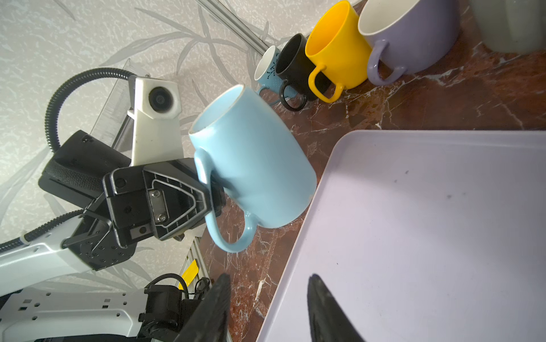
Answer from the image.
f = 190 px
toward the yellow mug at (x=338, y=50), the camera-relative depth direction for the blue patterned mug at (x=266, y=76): closer
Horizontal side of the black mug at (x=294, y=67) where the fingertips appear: left
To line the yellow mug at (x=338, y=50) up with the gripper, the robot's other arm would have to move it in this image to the left.
